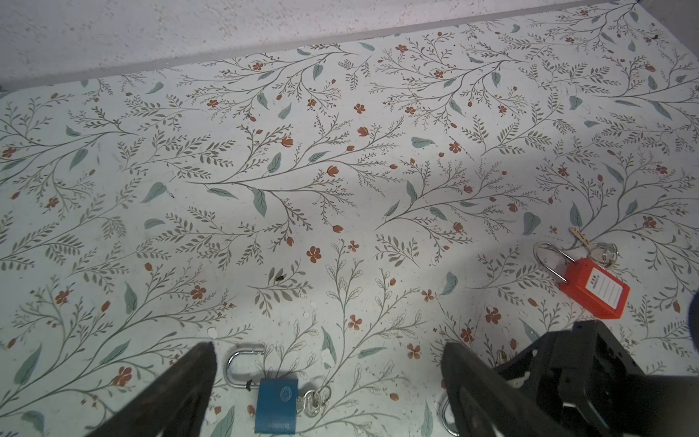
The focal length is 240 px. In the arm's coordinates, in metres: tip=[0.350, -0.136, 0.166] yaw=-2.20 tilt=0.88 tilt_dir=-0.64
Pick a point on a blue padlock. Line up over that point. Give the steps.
Blue padlock: pixel (276, 405)
Spot straight below the gripper: (325, 341)
Error right in the image ≈ -0.042 m
Error up in the image ≈ -0.046 m
Image right, in the arm's axes = (cos(yaw), sin(yaw)) = (cos(-2.20), sin(-2.20)) = (-0.589, -0.808)
Image up, in the arm's axes = (-sin(yaw), cos(yaw)) = (0.808, -0.589)
Move = error right · image right + error up · image up = -0.042 · (-0.589, -0.808) + (-0.046) · (0.808, -0.589) = (-0.012, 0.061) m
Goal = tip + move = (0.350, -0.136) + (-0.012, 0.061) = (0.338, -0.075) m
Length of the move = √((-0.012)² + 0.061²) = 0.062 m
Lined up before the move (within 0.02 m)? 0.062 ≥ 0.02, so no
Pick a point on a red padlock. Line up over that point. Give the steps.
Red padlock: pixel (594, 287)
Spot straight below the gripper: (325, 341)
Error right in the image ≈ 0.277 m
Error up in the image ≈ 0.044 m
Image right, in the arm's axes = (cos(yaw), sin(yaw)) = (cos(-2.20), sin(-2.20)) = (-0.589, -0.808)
Image up, in the arm's axes = (-sin(yaw), cos(yaw)) = (0.808, -0.589)
Move = error right · image right + error up · image up = 0.277 · (-0.589, -0.808) + 0.044 · (0.808, -0.589) = (-0.128, -0.250) m
Goal = tip + move = (0.350, -0.136) + (-0.128, -0.250) = (0.222, -0.386) m
Length of the move = √((-0.128)² + (-0.250)²) = 0.281 m
Lined up before the move (within 0.02 m)? 0.281 ≥ 0.02, so no
